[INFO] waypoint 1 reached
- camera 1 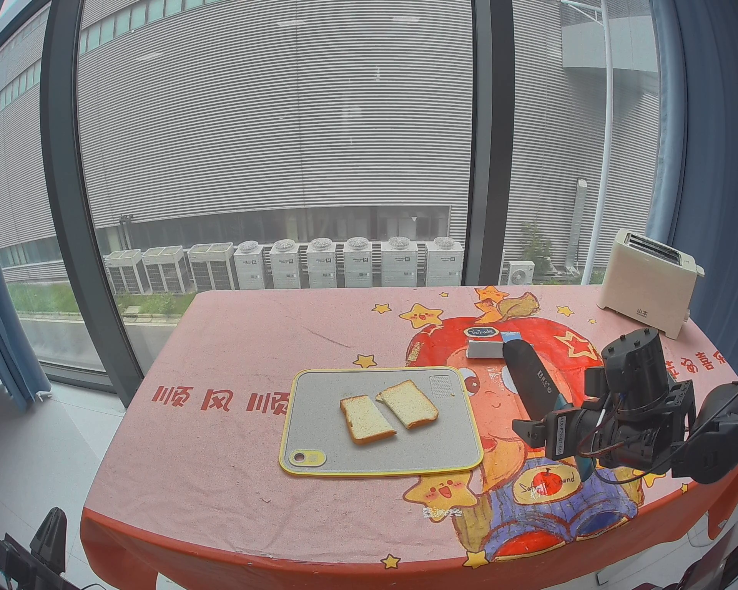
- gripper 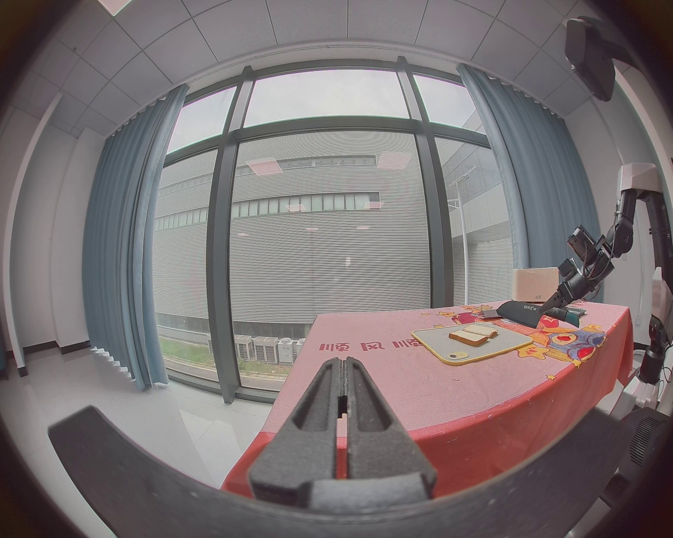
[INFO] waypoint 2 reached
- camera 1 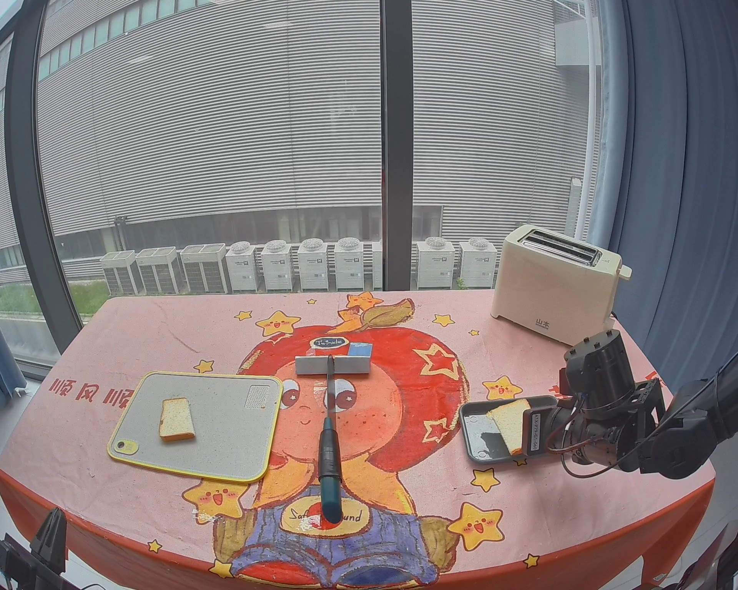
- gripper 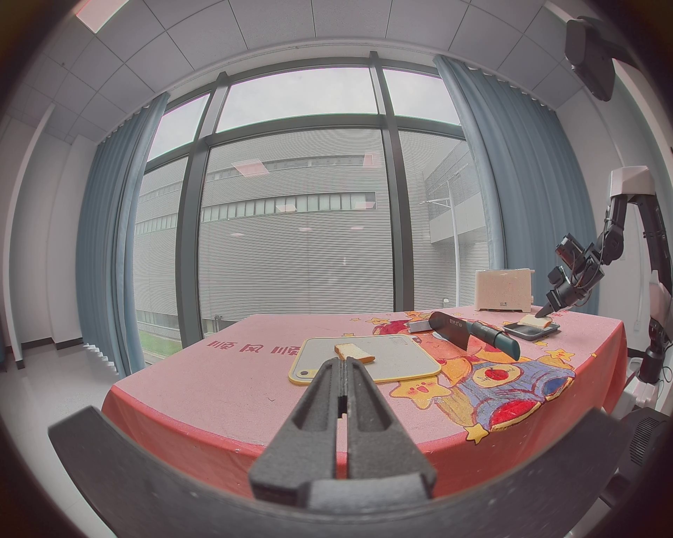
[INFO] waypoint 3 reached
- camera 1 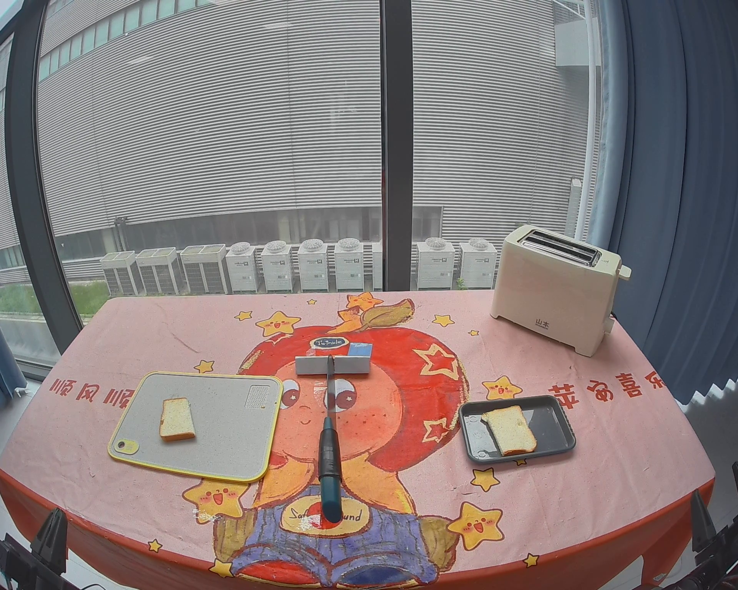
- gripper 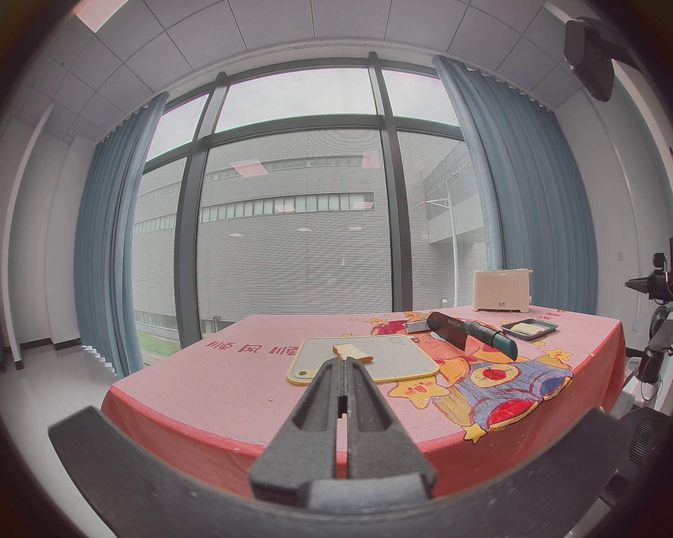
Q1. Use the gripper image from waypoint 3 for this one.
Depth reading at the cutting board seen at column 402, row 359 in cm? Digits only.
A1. 31.2

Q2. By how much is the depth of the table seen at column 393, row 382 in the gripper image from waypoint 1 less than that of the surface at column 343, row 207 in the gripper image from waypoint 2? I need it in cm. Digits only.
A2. 90.7

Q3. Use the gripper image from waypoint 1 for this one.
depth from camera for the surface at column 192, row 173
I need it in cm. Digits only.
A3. 117.3

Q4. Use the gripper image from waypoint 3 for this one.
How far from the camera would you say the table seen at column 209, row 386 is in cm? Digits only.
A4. 21.8

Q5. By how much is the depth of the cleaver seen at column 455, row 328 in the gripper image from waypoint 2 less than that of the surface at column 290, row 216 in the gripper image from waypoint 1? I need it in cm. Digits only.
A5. 83.9

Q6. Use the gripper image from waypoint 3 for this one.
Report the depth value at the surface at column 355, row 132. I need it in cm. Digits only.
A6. 116.0

